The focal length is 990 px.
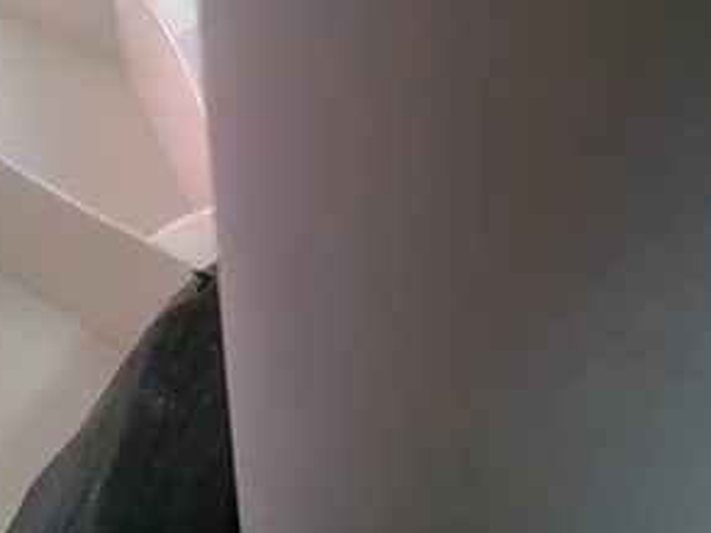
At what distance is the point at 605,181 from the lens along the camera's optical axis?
49 millimetres

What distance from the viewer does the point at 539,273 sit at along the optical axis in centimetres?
5.2

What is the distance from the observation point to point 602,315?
53 mm

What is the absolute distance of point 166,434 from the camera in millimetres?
65

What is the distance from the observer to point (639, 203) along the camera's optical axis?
0.049 m

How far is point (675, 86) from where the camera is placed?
0.045 metres

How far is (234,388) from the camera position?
0.061m

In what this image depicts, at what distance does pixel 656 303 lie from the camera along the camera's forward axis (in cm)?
5.2

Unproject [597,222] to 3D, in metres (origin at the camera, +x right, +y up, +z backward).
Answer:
(0.012, 0.002, -0.050)

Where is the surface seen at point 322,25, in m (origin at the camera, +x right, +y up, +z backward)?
(-0.002, 0.013, -0.051)

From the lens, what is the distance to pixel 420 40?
0.159 ft
